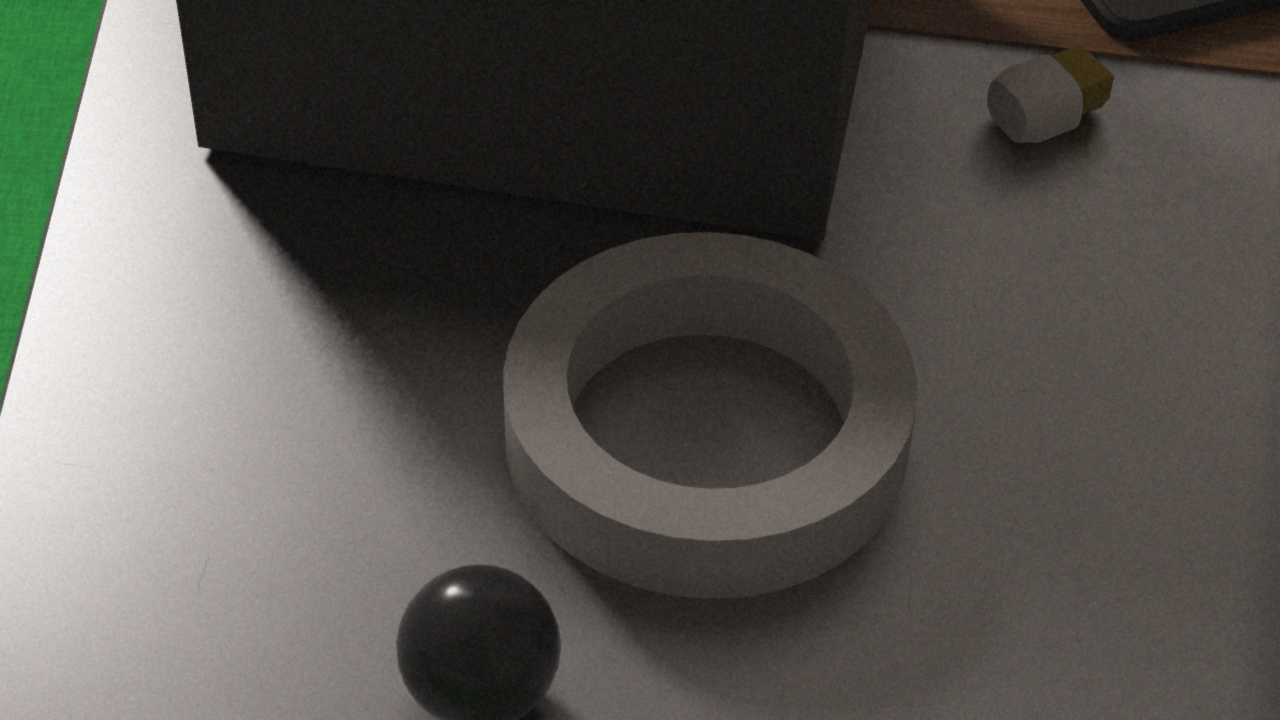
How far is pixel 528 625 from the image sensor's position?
0.585m

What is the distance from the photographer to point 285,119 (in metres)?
0.726

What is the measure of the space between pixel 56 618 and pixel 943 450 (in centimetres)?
23.8

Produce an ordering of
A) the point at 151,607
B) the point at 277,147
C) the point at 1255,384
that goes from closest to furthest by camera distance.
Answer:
the point at 151,607
the point at 1255,384
the point at 277,147

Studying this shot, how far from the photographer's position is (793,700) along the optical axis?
61.4cm

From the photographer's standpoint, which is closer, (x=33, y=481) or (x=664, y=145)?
(x=33, y=481)

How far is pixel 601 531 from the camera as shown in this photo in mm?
627

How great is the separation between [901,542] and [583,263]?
11.7 cm

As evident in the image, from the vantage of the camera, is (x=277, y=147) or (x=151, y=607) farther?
(x=277, y=147)

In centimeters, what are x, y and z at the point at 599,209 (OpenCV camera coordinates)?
(-1.2, -4.4, 73.1)

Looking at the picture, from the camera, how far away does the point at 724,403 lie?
68.0cm

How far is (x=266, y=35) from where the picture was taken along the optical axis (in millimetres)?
703

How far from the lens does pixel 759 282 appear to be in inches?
26.70

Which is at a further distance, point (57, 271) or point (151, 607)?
point (57, 271)

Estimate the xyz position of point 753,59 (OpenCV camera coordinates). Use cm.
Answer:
(3.1, -8.2, 67.5)

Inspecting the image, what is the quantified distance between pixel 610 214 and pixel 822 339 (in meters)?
0.089

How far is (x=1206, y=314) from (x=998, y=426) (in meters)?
0.077

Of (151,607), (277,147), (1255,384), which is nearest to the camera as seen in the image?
(151,607)

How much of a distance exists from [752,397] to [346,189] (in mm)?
143

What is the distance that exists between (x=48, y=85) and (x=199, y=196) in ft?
3.531

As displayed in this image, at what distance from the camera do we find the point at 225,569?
2.093 ft

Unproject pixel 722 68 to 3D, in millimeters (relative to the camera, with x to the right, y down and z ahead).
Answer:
(23, -80, 680)

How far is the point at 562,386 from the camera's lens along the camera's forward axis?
0.651 metres
